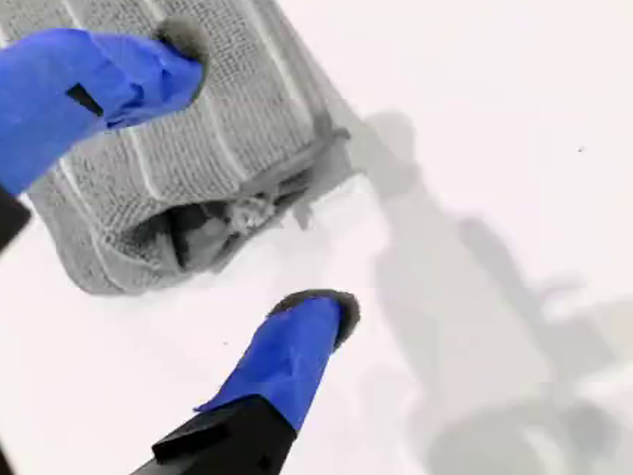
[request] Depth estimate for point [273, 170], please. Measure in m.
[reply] Approx. 0.200 m.
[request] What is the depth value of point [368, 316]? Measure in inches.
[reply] Approx. 8.6 in.
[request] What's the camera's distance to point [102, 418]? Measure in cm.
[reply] Approx. 28.7 cm.
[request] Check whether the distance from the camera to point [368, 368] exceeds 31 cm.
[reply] No.
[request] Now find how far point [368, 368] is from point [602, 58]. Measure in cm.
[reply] Approx. 12.1 cm.
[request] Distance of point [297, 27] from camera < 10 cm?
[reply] No.
